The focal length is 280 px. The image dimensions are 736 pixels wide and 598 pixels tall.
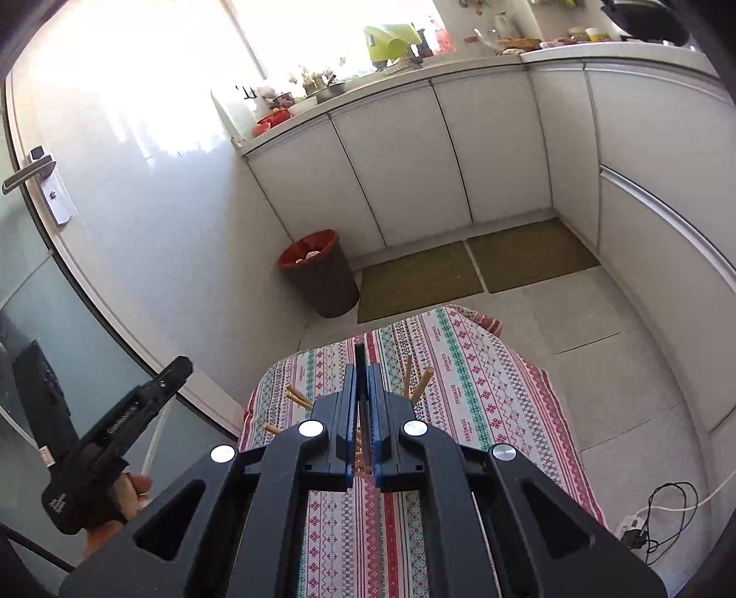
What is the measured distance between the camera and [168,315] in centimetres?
57.3

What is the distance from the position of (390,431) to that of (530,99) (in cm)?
122.7

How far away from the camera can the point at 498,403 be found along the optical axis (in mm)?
399

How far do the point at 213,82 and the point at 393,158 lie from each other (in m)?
0.879

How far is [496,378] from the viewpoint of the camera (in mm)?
436

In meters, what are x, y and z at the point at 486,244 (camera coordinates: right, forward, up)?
(0.542, 1.144, 0.259)

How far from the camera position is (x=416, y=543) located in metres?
0.281

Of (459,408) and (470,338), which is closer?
(459,408)

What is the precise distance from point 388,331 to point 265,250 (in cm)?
68.6

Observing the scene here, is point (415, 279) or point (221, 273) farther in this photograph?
point (415, 279)

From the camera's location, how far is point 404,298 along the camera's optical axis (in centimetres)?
110.0

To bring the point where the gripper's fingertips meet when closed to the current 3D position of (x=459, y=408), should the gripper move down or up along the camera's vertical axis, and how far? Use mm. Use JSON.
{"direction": "down", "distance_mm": 135}

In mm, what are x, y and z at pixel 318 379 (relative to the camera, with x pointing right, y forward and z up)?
(-98, 592, -163)

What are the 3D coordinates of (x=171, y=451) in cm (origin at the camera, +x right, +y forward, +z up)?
(-36.4, 39.1, -28.2)

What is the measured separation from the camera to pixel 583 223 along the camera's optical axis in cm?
78.9

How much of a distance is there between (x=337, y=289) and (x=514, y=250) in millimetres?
749

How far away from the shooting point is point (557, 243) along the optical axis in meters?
0.962

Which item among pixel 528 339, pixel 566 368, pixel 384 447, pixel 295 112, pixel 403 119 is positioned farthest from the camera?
pixel 295 112

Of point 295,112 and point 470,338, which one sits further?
point 295,112

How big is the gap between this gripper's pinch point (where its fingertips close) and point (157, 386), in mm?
151

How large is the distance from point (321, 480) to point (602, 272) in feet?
3.747

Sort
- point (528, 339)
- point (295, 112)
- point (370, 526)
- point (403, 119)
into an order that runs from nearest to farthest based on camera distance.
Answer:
point (370, 526) < point (528, 339) < point (403, 119) < point (295, 112)

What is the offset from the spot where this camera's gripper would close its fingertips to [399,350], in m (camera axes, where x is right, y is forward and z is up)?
(0.071, 0.430, -0.058)

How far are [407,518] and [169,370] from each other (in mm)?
361

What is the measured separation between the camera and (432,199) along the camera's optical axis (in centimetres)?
109.0

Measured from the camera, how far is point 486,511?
0.051 meters

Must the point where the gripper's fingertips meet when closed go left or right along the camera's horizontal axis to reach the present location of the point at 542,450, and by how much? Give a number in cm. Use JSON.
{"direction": "right", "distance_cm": 25.7}
